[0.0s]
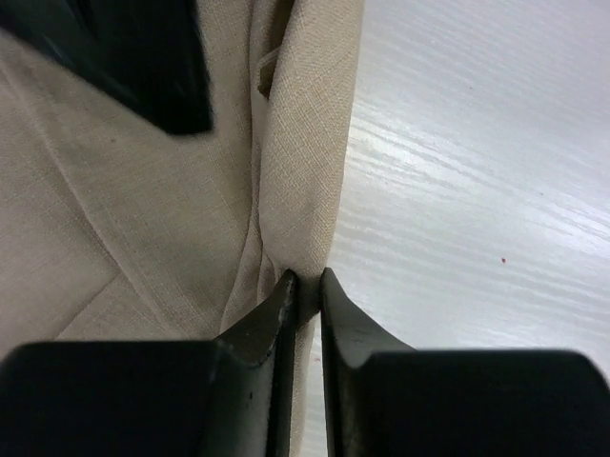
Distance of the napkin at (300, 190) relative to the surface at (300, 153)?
Approximately 0.5 inches.
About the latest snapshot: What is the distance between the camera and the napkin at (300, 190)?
Approximately 5.3 inches.
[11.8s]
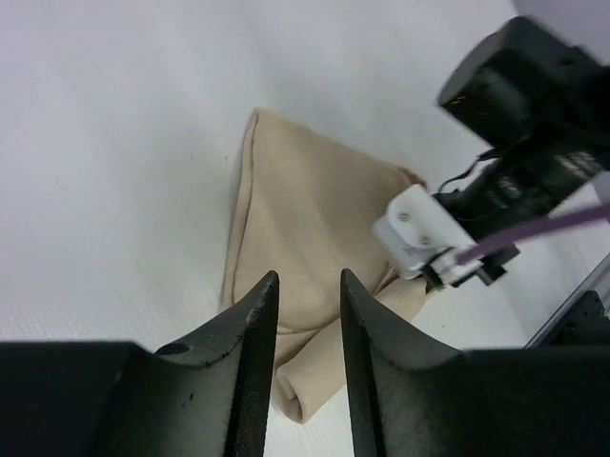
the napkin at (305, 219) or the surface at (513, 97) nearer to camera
The surface at (513, 97).
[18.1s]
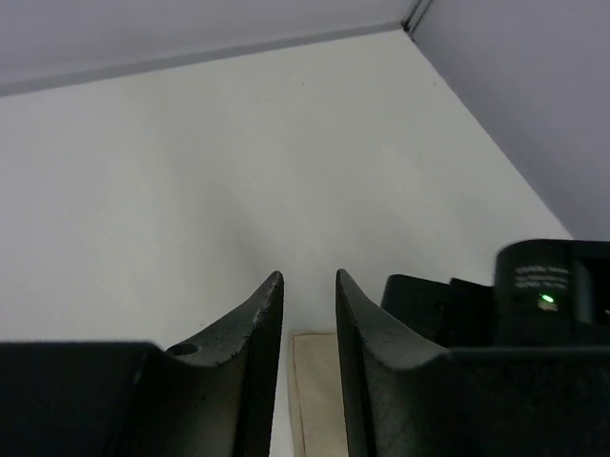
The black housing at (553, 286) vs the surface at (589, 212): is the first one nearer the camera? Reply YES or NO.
YES.
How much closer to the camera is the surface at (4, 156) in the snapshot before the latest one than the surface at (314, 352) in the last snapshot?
6.3 inches.
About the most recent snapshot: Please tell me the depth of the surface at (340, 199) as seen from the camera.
Approximately 20.1 inches.
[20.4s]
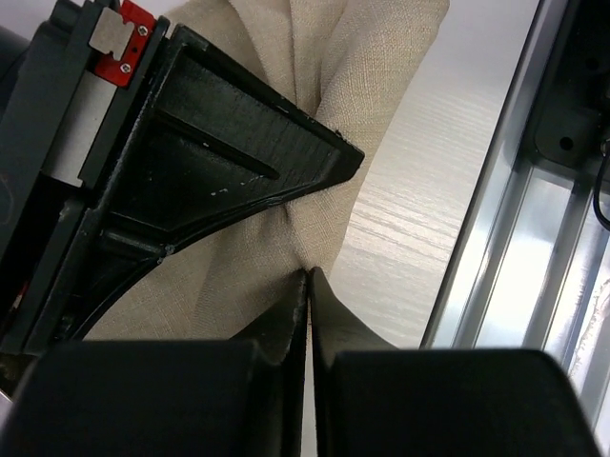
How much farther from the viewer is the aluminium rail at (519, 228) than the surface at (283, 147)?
Approximately 2.0 inches.
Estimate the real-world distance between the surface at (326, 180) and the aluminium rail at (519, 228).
Approximately 4.0 inches.
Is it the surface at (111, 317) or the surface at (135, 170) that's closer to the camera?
The surface at (135, 170).
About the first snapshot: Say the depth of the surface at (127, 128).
Approximately 5.4 inches.
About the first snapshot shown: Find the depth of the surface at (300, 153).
Approximately 5.2 inches.
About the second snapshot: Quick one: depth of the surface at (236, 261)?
Approximately 12.3 inches.
